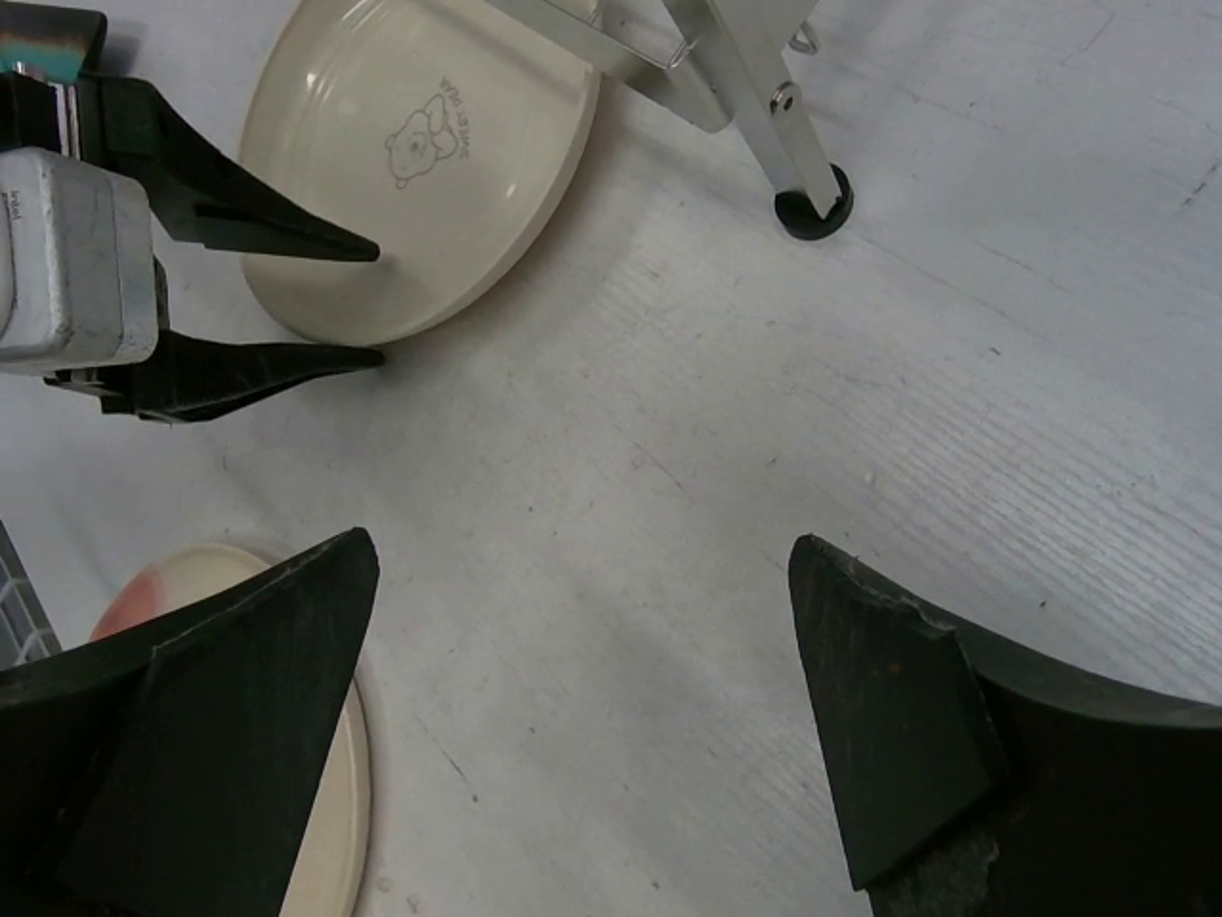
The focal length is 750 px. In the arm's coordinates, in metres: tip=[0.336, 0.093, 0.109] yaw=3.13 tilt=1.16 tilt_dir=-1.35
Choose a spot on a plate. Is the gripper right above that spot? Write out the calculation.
Plate: pixel (422, 123)
Where the gripper would land: (735, 582)
Gap right in the image ≈ -0.132 m
Gap up in the image ≈ 0.201 m
Image right, in the arm's axes = (cos(yaw), sin(yaw)) = (cos(3.13), sin(3.13)) = (-1.000, 0.012)
Image up, in the arm's axes = (-sin(yaw), cos(yaw)) = (-0.012, -1.000)
Move = gap right · image right + gap up · image up = -0.132 · (-1.000, 0.012) + 0.201 · (-0.012, -1.000) = (0.130, -0.203) m
New position = tip + move = (0.336, 0.093) + (0.130, -0.203) = (0.466, -0.110) m
Length of the move = √(0.130² + (-0.203)²) = 0.241 m
Lined up (within 0.02 m)? 0.241 ≥ 0.02, so no
